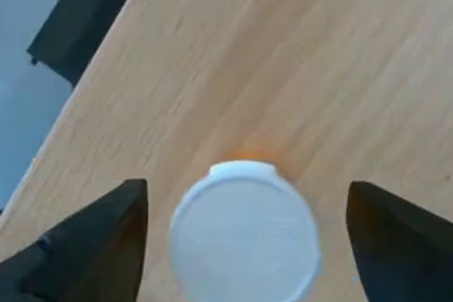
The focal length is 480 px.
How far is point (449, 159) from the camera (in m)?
0.136
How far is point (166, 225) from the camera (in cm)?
14.4
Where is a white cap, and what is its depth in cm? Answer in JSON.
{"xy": [245, 239], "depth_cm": 8.2}
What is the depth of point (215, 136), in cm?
14.1
